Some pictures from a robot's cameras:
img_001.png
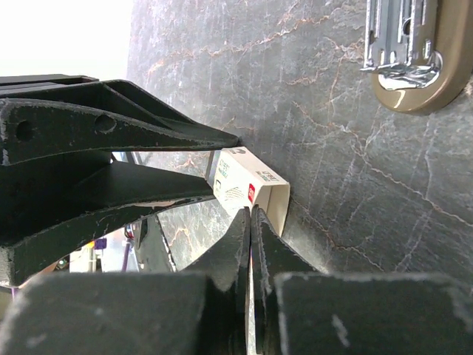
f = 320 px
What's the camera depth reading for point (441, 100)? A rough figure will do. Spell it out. eight centimetres
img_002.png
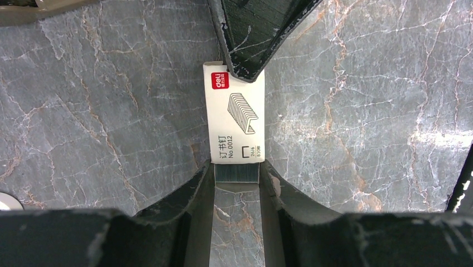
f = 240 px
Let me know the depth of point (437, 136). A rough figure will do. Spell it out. fifteen centimetres
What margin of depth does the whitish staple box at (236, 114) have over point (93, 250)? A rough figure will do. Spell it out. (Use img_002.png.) nine centimetres
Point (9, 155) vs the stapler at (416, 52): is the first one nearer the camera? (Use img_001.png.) no
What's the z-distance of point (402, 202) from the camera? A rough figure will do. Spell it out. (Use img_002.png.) sixteen centimetres
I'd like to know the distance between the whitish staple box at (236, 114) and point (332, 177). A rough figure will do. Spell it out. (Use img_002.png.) eight centimetres
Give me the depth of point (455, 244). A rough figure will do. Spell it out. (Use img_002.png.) three centimetres
